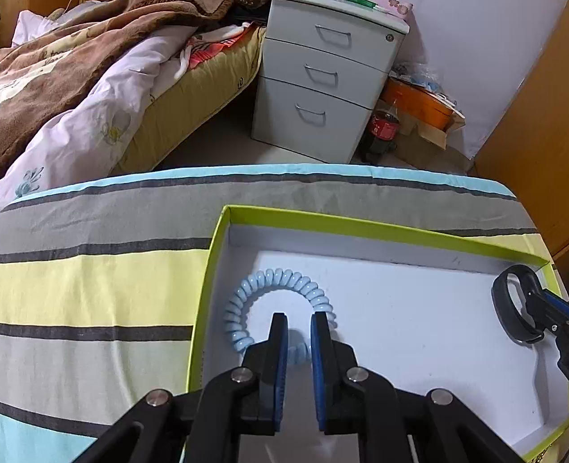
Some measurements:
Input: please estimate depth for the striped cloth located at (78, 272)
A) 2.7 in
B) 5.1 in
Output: B) 5.1 in
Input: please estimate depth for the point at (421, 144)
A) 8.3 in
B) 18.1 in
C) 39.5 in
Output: C) 39.5 in
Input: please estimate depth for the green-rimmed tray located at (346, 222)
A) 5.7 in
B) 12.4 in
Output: A) 5.7 in
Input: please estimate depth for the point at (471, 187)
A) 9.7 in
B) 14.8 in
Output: A) 9.7 in
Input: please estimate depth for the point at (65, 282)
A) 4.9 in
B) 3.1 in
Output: A) 4.9 in
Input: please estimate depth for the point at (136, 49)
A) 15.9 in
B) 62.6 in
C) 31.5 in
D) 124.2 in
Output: A) 15.9 in
